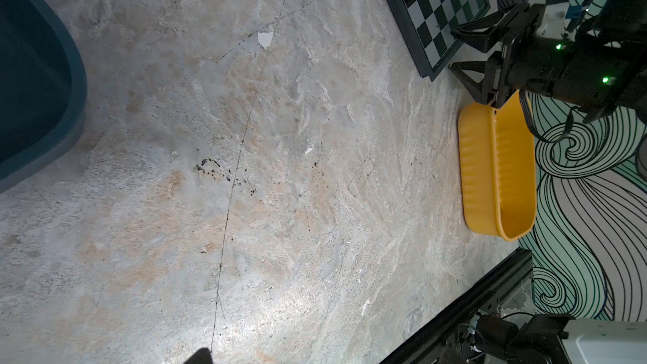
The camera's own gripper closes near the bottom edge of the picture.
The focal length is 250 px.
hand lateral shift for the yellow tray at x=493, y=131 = Right by 0.272 m.
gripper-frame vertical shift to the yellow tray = Up by 0.020 m.
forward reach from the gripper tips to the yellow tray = 0.347 m.
